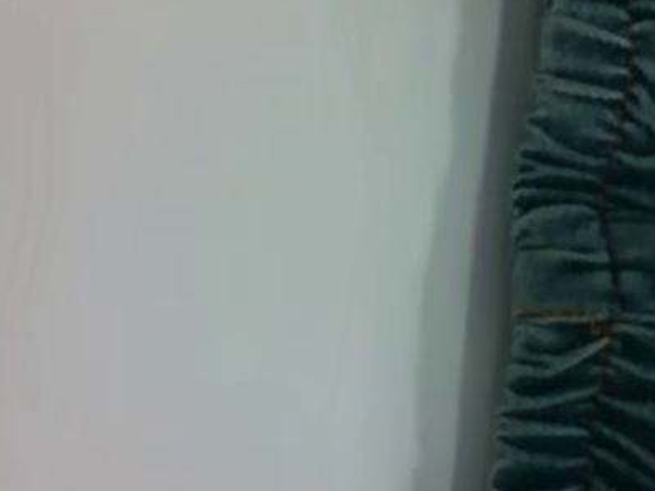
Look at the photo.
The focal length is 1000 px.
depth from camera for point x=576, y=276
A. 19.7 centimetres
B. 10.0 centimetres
A
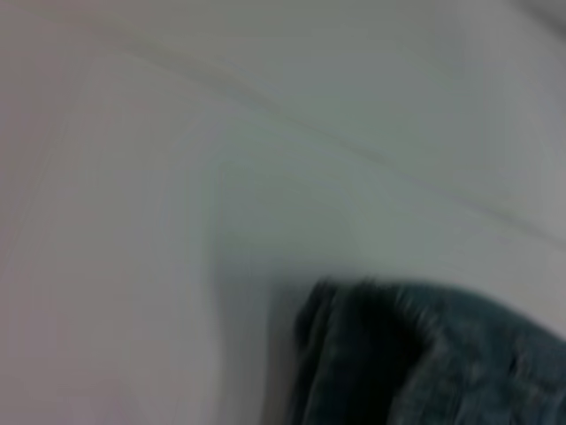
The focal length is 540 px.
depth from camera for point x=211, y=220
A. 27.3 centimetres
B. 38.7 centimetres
A
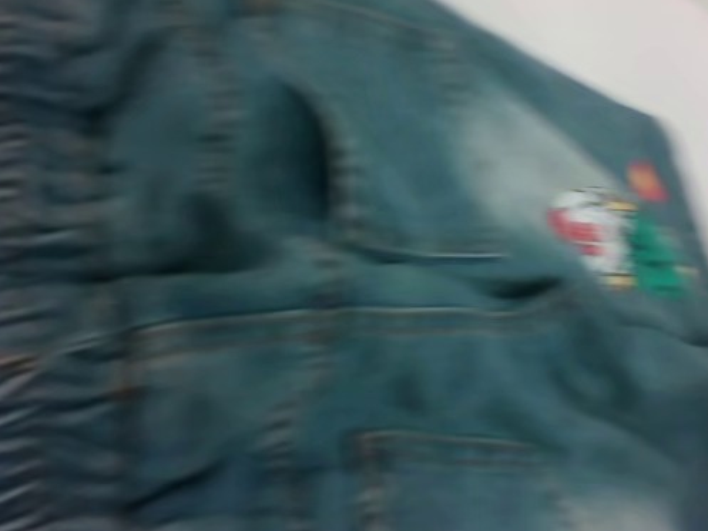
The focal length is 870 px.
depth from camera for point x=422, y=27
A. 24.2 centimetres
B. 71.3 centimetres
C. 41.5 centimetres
C
